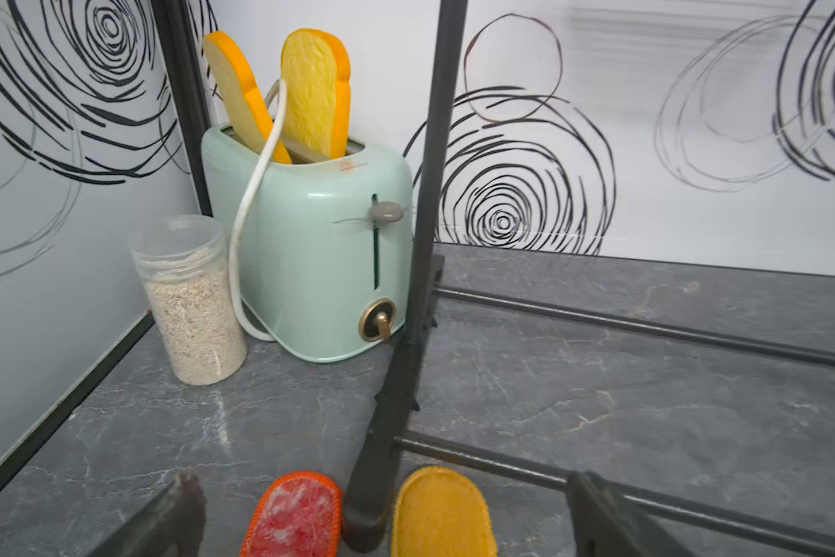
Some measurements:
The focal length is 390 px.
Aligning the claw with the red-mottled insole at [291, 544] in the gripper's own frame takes 5.6 cm left and 15.4 cm down.
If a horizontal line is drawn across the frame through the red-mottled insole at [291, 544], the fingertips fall above it.
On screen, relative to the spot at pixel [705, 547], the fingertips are higher.
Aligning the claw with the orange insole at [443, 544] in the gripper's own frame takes 3.6 cm right and 15.4 cm down.
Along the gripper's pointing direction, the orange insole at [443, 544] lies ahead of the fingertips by 7.5 cm.
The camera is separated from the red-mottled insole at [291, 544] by 23.2 cm.
